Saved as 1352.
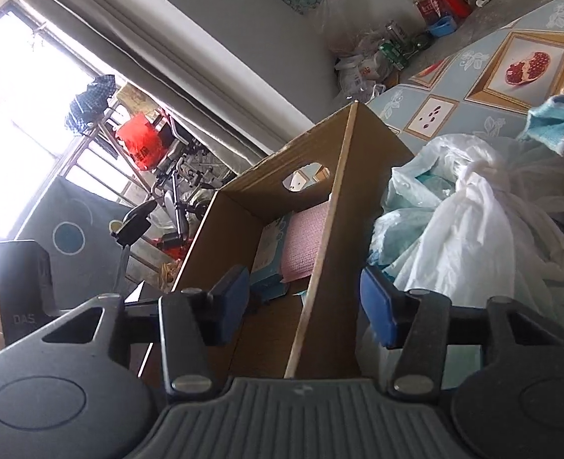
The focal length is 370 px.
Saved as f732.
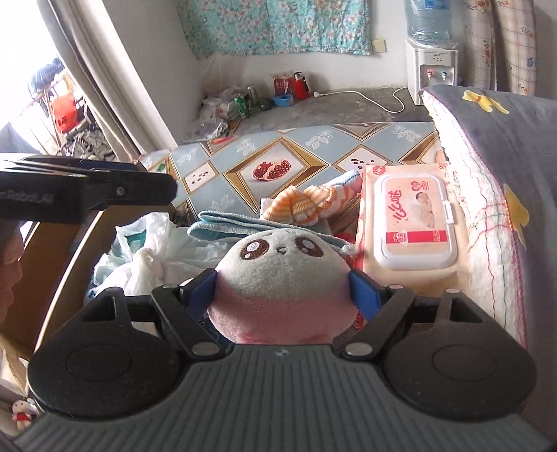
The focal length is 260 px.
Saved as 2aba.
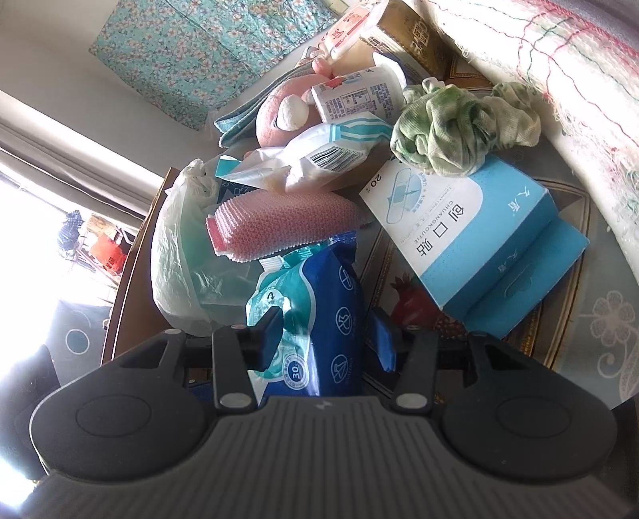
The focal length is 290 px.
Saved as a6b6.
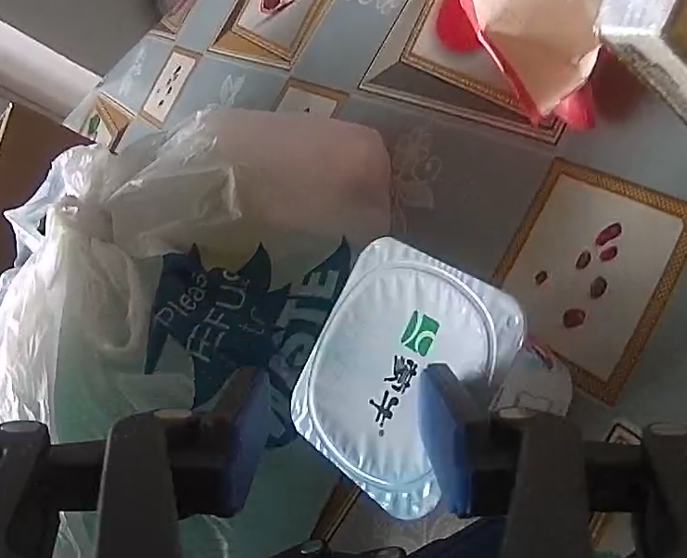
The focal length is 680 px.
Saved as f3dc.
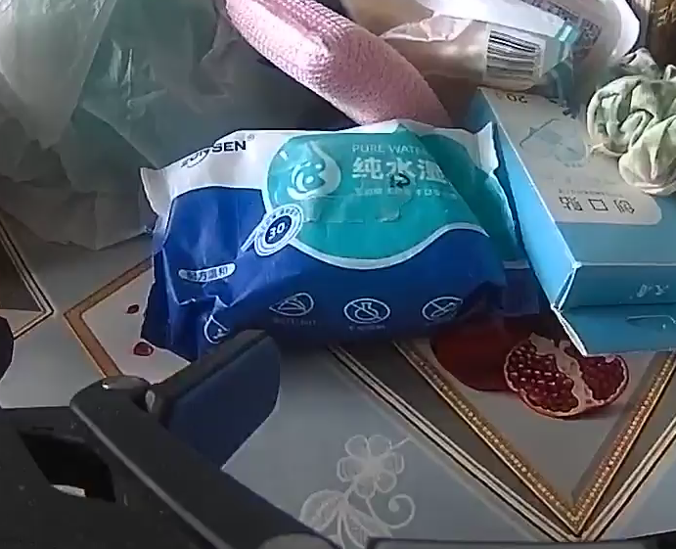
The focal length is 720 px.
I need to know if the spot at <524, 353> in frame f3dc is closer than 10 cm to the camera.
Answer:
no
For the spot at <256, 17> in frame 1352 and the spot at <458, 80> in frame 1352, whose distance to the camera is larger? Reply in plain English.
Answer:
The spot at <256, 17> in frame 1352 sits farther back.
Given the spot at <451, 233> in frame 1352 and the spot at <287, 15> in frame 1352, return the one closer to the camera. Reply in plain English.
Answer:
The spot at <451, 233> in frame 1352, it seems.
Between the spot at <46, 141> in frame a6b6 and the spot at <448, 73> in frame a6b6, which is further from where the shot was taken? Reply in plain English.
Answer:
The spot at <46, 141> in frame a6b6 is the farther one.
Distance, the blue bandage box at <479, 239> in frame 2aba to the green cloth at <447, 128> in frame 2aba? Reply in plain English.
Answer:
My estimate is 4.9 cm.
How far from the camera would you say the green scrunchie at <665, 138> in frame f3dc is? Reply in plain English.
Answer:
24.5 cm, roughly.
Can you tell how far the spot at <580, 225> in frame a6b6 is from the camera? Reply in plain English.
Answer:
Close to 23.1 cm.
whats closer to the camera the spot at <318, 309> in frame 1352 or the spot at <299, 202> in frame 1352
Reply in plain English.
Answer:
It looks like the spot at <318, 309> in frame 1352 is nearer.
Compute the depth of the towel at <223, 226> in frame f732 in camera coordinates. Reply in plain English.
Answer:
It's 24.3 cm away.
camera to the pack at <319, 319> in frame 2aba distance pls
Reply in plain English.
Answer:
The camera is 12.6 cm from the pack at <319, 319> in frame 2aba.
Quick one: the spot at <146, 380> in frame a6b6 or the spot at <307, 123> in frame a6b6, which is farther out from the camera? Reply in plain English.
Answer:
The more distant is the spot at <307, 123> in frame a6b6.
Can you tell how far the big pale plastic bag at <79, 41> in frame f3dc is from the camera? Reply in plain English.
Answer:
Roughly 28.7 cm.
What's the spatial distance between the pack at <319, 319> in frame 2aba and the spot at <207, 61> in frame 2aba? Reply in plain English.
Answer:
Straight line: 195.5 cm.
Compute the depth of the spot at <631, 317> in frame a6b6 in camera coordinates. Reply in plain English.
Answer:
Its depth is about 20.6 cm.
